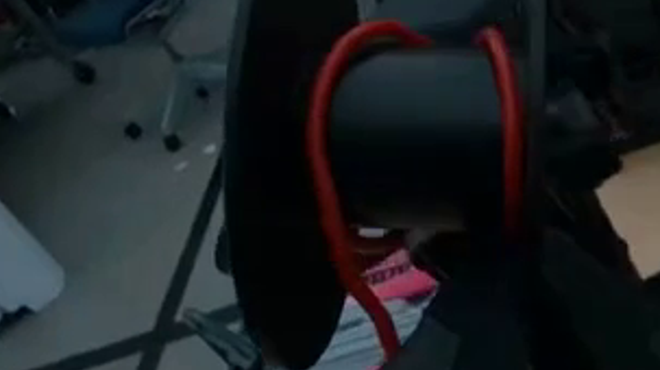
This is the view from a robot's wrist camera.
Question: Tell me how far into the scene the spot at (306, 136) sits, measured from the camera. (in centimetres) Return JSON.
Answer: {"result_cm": 11.6}

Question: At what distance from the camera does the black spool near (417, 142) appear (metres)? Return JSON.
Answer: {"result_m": 0.111}

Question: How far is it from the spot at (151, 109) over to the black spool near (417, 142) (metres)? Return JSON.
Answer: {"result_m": 3.485}

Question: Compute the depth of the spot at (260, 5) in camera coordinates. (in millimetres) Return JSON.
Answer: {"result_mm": 109}

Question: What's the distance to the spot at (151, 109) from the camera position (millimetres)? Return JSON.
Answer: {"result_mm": 3480}

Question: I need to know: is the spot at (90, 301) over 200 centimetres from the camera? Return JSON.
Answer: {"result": true}

